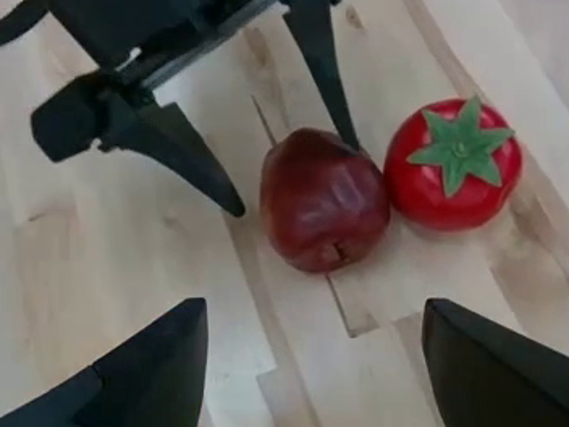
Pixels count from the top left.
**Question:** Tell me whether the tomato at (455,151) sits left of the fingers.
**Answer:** no

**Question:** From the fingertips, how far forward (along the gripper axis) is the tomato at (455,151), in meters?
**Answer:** about 0.154 meters

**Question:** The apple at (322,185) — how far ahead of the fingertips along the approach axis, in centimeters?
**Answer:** about 15.4 centimeters

